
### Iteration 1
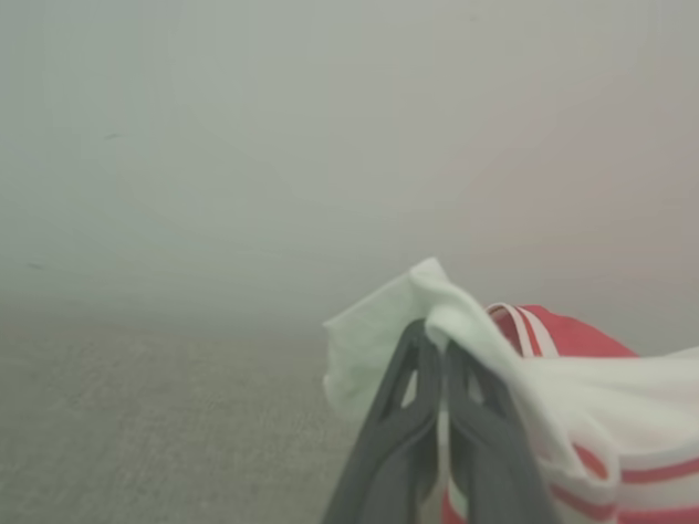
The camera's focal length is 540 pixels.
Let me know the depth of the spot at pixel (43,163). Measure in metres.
0.424 m


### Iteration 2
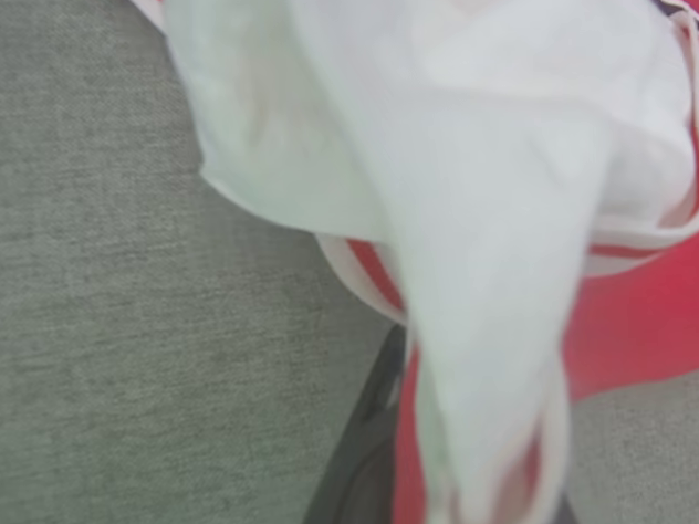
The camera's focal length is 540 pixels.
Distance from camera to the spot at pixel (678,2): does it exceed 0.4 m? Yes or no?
no

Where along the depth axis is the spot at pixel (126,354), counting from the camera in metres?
0.139 m

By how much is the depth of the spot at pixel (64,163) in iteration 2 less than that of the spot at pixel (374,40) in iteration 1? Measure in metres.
0.203 m

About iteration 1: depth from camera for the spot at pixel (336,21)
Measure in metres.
0.346 m


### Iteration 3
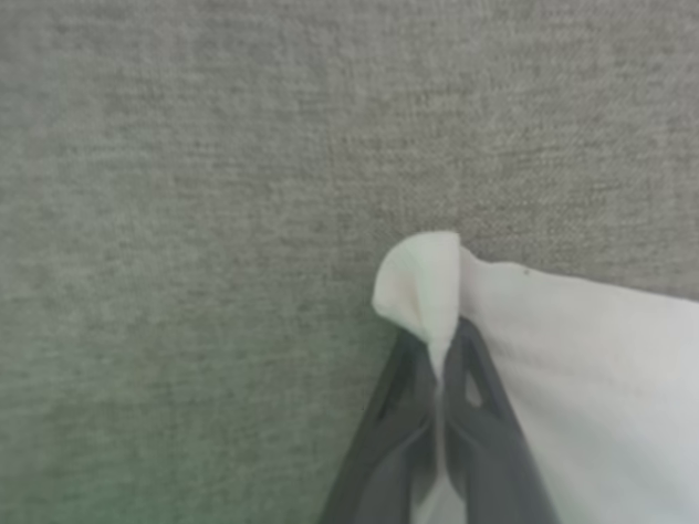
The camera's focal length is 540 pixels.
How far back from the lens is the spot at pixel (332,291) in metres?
0.084 m

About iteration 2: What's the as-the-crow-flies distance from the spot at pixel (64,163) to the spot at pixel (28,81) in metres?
0.022 m

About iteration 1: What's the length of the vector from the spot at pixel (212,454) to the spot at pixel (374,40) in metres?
0.255 m

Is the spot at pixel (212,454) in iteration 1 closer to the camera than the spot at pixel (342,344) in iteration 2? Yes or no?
no

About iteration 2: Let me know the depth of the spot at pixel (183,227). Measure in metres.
0.145 m

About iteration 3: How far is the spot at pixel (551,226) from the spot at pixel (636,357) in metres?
0.027 m

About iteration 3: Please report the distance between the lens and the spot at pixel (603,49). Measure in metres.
0.084 m

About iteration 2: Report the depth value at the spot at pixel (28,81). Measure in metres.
0.148 m

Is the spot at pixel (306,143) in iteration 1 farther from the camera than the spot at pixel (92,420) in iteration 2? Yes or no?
yes

